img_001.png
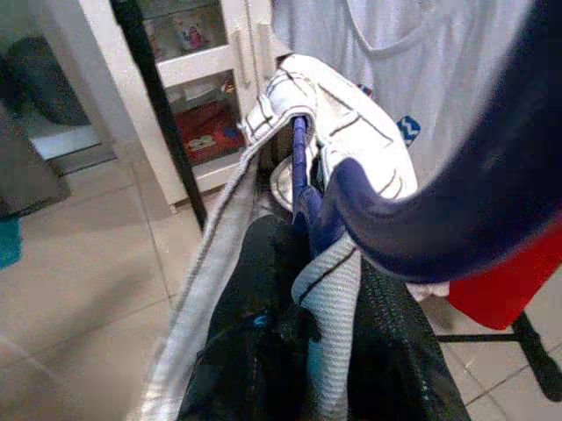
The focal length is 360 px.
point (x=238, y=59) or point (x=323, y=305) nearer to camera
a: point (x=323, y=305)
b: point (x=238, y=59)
a
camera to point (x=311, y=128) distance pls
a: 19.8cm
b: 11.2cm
b
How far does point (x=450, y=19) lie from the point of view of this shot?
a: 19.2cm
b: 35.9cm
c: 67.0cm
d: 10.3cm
b
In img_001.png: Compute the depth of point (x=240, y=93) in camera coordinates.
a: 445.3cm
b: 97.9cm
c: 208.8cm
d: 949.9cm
b
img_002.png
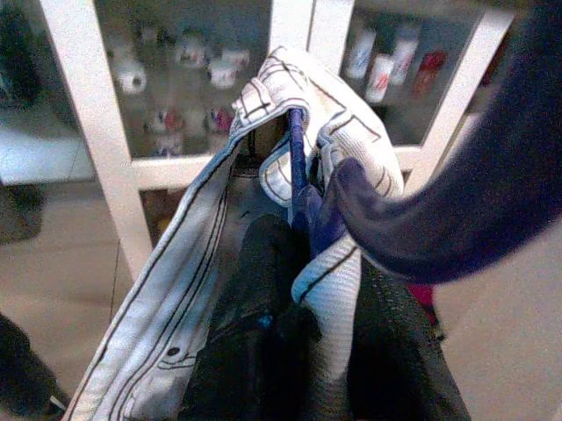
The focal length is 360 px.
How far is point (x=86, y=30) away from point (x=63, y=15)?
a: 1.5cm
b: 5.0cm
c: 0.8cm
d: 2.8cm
d
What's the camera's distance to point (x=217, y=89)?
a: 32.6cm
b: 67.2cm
b
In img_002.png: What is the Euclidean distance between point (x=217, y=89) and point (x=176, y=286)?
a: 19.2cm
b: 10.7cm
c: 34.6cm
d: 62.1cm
d
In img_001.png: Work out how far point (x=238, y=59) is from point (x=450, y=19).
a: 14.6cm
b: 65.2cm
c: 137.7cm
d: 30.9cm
b
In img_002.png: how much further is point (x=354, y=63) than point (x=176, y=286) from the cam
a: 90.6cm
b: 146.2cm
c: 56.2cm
c
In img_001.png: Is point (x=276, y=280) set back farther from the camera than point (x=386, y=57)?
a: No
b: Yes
a
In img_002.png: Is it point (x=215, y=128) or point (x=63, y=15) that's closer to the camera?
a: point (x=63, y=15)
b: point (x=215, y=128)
a
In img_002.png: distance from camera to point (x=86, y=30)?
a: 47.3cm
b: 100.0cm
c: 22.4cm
a
